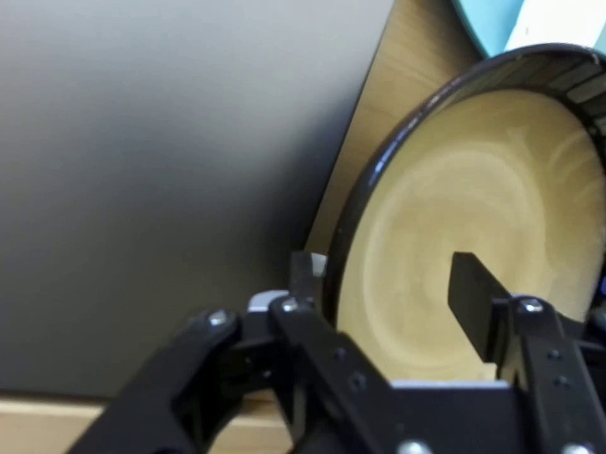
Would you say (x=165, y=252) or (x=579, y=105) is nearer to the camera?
(x=165, y=252)

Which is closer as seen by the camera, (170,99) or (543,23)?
(170,99)

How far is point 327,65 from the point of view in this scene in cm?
18.3

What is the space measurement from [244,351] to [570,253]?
22.4 centimetres

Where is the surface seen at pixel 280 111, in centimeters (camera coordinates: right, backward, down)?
(-0.9, -18.1, -4.5)

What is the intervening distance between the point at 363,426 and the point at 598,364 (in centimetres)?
7.5

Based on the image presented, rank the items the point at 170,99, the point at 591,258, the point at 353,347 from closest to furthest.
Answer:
the point at 353,347 < the point at 170,99 < the point at 591,258

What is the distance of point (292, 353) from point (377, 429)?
0.033 m

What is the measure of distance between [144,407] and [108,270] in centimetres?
9.8

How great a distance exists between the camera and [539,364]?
0.304 ft

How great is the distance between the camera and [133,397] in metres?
0.089

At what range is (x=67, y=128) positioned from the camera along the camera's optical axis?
155 millimetres

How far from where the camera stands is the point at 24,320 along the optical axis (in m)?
0.166

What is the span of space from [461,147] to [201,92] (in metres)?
0.127

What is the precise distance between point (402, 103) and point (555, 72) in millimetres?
65

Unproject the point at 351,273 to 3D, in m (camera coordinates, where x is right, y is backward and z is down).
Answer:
(0.023, -0.218, 0.022)

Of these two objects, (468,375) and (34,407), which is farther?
(468,375)

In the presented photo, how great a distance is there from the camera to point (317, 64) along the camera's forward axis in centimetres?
18.1

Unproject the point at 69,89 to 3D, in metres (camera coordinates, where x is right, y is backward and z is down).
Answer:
(-0.078, -0.153, -0.046)

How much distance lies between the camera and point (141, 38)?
157mm

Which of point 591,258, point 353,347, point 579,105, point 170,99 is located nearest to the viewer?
point 353,347

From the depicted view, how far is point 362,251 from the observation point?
0.218 m

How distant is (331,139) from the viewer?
193mm
